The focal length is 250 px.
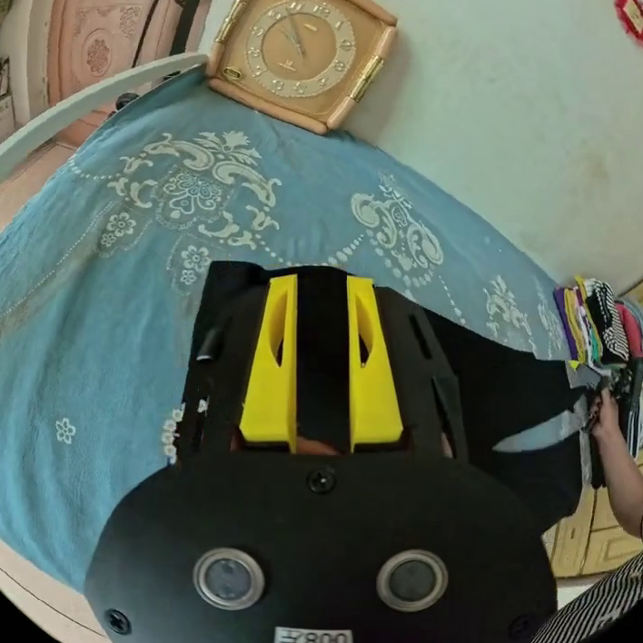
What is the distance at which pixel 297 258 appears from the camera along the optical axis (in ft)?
1.17

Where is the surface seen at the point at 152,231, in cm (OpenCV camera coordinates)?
(-21.9, -11.0, 27.1)

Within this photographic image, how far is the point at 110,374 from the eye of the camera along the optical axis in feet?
0.65

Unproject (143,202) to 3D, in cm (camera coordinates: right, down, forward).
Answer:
(-24.9, -15.6, 27.6)

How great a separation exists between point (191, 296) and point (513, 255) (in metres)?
1.06

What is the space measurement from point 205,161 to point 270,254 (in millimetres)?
218

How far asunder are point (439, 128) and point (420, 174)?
161 mm

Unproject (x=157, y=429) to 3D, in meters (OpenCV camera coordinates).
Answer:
(-0.154, 0.107, 0.204)

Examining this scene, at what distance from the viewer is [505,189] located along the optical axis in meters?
0.68

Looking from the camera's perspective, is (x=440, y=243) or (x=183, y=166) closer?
(x=183, y=166)

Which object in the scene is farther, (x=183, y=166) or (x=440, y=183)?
(x=440, y=183)

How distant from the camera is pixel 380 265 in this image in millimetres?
430

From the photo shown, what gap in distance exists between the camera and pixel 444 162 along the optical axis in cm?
64.4

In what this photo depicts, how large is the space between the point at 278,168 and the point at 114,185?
0.948 feet

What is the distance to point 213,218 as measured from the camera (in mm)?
321

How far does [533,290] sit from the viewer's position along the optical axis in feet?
2.54

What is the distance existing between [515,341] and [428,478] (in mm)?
696

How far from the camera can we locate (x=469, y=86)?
42.2cm

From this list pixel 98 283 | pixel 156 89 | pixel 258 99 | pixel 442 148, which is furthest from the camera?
pixel 442 148

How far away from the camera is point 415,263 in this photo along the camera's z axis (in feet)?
1.57

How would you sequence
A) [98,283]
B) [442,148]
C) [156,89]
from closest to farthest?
1. [98,283]
2. [156,89]
3. [442,148]

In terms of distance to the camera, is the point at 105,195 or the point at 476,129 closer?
the point at 105,195

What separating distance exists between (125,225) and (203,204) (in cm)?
11.7
